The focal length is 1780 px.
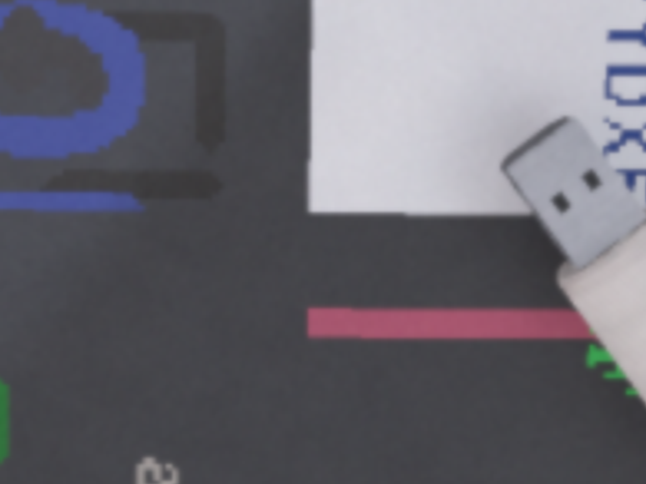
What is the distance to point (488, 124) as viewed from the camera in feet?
0.577

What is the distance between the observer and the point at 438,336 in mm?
177

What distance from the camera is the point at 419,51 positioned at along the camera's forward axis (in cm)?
17.5

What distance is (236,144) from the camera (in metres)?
0.175

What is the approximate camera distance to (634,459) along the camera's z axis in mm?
180

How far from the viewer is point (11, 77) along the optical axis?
0.173 metres
